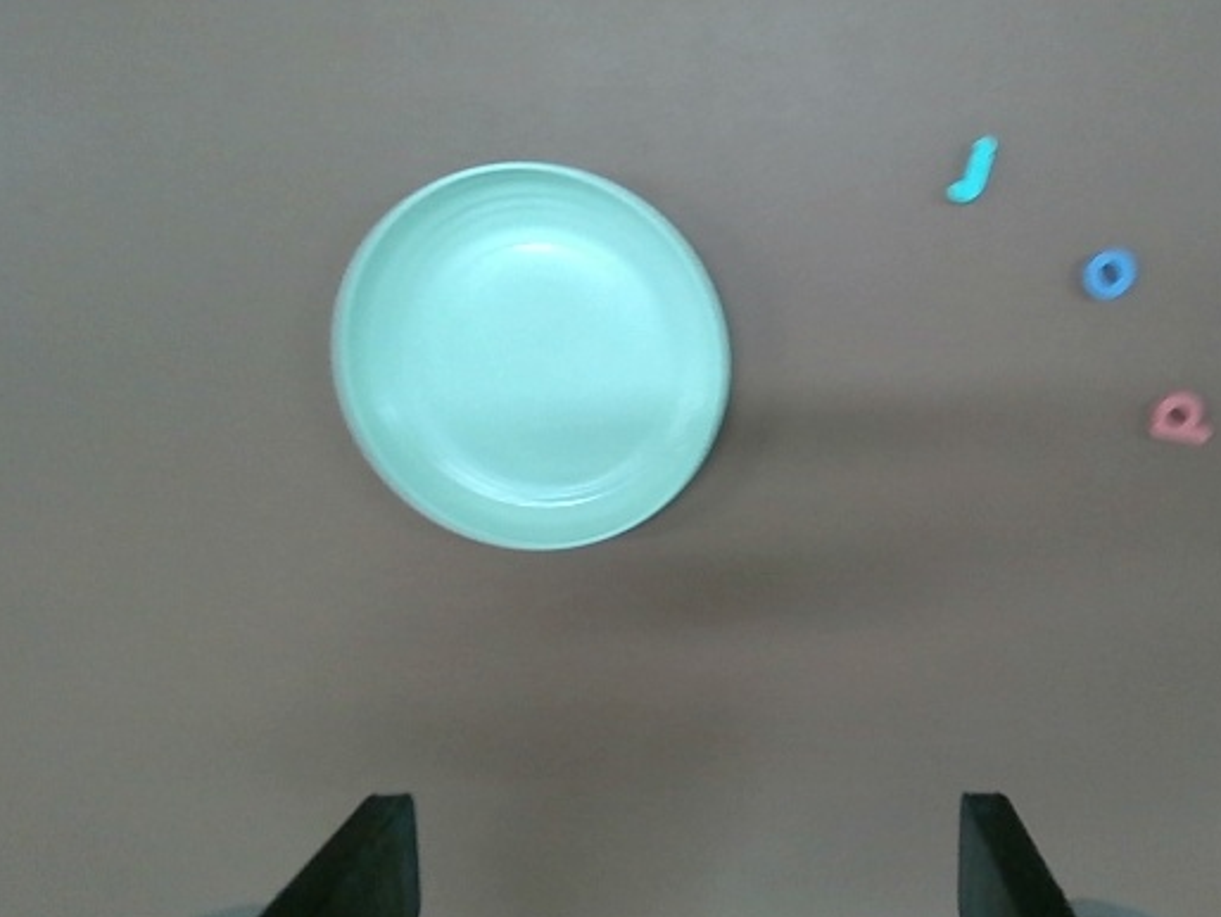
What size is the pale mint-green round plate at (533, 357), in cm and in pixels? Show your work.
Actual span ~ 19.8 cm
Edges: (333, 356), (728, 356)
Span in pixels = 728 - 333 = 395 px
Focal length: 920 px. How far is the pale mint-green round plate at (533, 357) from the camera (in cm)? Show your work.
Depth = focal length * actual span / span in pixels = 920 * 19.8 / 395 = 46.1 cm
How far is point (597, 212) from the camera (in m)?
0.461
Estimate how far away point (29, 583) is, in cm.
51.5
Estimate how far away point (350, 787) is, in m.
0.552
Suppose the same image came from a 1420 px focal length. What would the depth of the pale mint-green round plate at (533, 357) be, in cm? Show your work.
Depth = focal length * actual span / span in pixels = 1420 * 19.8 / 395 = 71.2 cm
